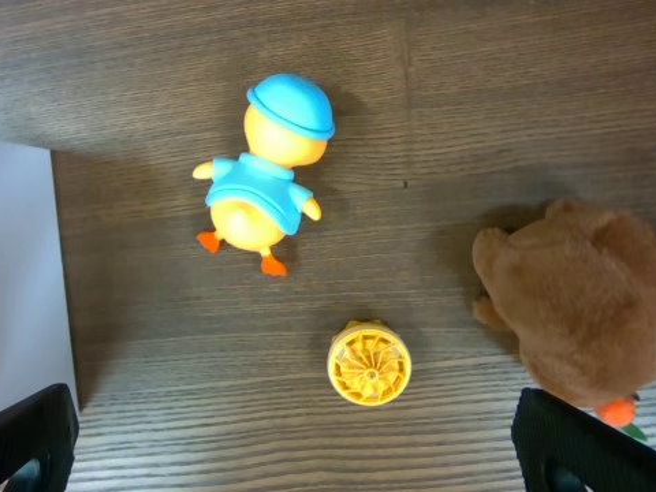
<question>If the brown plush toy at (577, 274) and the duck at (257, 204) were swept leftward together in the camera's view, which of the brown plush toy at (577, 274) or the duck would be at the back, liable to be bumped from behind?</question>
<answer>the brown plush toy</answer>
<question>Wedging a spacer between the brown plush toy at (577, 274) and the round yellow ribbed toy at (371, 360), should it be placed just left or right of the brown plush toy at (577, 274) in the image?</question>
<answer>left</answer>
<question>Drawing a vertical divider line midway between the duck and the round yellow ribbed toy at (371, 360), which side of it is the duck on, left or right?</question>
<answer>left</answer>
